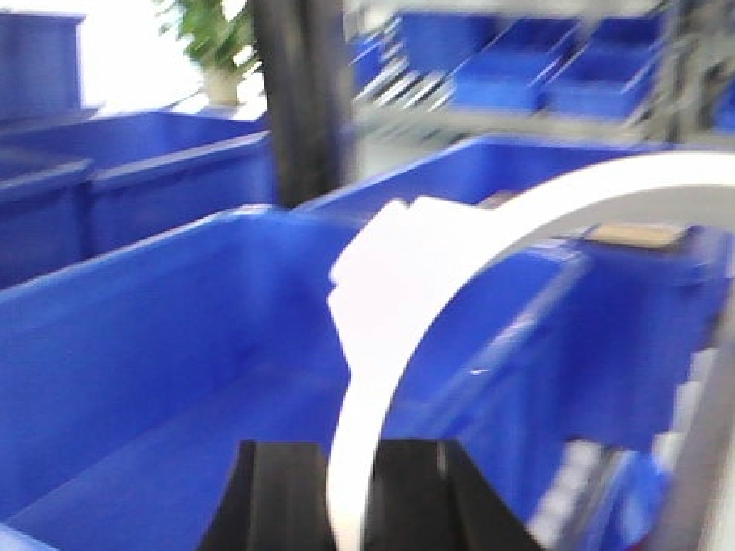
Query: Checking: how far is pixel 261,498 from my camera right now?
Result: 9.8 cm
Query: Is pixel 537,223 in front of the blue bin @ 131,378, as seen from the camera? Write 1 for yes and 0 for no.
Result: 1
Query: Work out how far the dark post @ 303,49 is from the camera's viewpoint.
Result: 86.3 cm
